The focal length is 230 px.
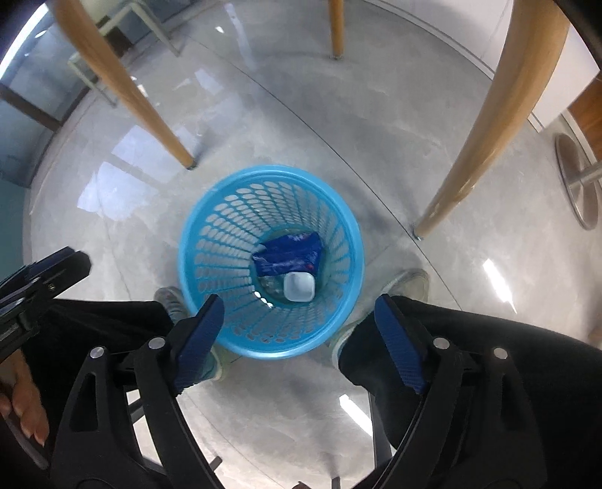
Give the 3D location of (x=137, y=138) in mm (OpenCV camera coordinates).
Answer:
(-669, -416, 718)

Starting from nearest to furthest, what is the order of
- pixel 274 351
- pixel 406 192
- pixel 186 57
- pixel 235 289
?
pixel 274 351 < pixel 235 289 < pixel 406 192 < pixel 186 57

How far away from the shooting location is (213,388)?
0.532 metres

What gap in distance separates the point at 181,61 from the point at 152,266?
3.211 feet

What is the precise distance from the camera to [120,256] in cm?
63.9

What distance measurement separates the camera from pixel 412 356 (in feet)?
0.217

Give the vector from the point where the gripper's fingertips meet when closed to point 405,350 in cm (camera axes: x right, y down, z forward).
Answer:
(3.8, 0.4, -5.7)

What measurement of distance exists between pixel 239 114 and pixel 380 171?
0.470 metres

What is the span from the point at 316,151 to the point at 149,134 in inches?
26.52

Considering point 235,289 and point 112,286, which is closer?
point 235,289

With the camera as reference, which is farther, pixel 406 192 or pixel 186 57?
pixel 186 57

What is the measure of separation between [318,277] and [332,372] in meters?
0.248

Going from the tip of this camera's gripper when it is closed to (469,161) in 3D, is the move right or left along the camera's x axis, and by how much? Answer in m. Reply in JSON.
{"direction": "right", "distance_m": 0.207}

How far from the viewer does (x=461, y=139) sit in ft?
1.770

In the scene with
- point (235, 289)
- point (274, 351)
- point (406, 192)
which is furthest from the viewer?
point (406, 192)

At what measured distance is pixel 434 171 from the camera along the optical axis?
1.775 feet

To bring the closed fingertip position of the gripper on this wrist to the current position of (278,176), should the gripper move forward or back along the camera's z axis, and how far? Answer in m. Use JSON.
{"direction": "forward", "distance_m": 0.191}

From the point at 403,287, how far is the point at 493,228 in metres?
0.364

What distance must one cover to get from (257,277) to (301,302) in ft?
0.372

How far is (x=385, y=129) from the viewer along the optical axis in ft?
1.898

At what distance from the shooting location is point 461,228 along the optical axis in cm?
50.9

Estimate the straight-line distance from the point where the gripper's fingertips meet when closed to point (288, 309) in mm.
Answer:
374

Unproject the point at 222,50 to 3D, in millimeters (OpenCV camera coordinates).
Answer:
(-348, -847, 741)

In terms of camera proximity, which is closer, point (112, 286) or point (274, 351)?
point (274, 351)

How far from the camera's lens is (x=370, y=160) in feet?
1.869

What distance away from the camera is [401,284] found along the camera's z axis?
461 mm

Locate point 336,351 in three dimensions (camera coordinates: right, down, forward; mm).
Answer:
(82, 245, 461)
